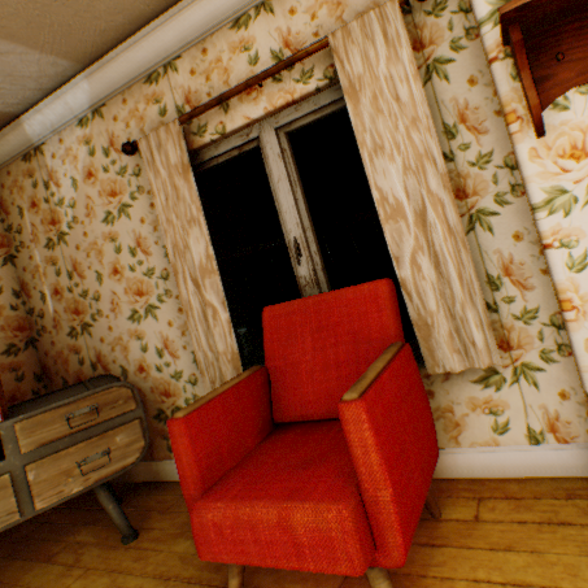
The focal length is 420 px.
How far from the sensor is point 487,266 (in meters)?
2.07

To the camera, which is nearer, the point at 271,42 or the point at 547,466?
the point at 547,466

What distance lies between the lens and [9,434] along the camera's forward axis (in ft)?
8.39

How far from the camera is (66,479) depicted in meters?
2.66

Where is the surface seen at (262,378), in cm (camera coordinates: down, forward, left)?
(46, 241, 17)

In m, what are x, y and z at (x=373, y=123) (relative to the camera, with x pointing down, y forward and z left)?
(-0.90, 2.07, -0.42)

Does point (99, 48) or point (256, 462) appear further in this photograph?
point (99, 48)

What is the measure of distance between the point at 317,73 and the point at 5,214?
3369 millimetres

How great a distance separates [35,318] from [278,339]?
110 inches

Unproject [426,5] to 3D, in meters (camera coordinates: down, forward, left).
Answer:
(-1.48, 1.95, -0.68)

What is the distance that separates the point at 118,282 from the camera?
135 inches

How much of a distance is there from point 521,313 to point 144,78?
291cm

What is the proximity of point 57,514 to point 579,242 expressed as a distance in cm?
404

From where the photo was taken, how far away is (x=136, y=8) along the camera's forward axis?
2.51m

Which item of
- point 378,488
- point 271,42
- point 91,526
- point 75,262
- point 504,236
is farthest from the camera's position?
point 75,262

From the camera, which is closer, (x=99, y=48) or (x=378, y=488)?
(x=378, y=488)

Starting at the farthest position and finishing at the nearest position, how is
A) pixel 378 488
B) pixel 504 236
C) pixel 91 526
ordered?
1. pixel 91 526
2. pixel 504 236
3. pixel 378 488

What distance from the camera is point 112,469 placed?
9.13ft

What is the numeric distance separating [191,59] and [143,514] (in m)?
3.14

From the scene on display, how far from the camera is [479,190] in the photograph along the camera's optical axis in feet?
6.60

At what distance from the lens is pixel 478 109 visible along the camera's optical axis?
1937mm

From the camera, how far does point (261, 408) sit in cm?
235

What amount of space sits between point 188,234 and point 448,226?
1673 mm
